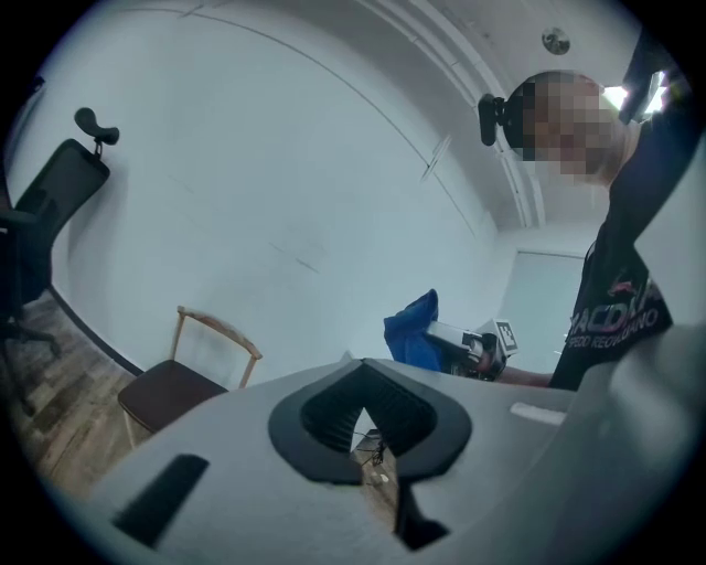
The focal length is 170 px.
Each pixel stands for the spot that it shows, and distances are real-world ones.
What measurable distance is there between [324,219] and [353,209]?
17.6 cm

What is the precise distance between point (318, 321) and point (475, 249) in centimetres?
167.1

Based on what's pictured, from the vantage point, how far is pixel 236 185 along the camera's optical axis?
611 millimetres

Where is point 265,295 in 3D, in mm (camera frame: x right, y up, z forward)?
(-446, -71, 747)

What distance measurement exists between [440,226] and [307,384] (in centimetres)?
141.0

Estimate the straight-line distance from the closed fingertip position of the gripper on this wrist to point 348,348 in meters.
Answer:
0.96

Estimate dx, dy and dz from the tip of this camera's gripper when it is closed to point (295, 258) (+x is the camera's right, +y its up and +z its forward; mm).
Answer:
(-313, 161, 675)

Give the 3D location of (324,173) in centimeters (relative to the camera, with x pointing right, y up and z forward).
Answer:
(-16.9, 56.3, 77.8)

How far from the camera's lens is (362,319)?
100.3cm

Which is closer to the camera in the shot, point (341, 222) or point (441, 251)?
point (341, 222)

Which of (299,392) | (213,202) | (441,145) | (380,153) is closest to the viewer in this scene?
(299,392)

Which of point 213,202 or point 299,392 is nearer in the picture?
point 299,392

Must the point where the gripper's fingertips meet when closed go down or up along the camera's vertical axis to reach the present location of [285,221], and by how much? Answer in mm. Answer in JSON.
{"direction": "up", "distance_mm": 340}

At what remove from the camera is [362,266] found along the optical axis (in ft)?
3.12

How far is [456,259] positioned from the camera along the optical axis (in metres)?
1.35

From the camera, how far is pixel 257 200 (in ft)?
2.18

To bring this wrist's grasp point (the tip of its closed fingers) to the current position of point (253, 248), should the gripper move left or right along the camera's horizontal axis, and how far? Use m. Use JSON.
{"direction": "left", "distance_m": 0.491}

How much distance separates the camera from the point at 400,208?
1015mm

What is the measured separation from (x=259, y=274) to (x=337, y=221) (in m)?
0.47

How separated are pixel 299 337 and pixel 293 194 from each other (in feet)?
2.42

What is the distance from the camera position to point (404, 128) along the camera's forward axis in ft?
3.10

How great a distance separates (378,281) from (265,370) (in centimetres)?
83.9

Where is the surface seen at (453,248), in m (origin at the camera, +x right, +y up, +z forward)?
(0.843, 0.277, 1.316)

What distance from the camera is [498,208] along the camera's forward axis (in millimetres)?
1715

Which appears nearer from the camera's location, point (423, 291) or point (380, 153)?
point (380, 153)

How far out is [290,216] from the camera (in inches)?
29.33

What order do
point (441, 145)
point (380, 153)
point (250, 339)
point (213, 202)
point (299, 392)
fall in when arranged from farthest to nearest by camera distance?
point (441, 145)
point (380, 153)
point (250, 339)
point (213, 202)
point (299, 392)
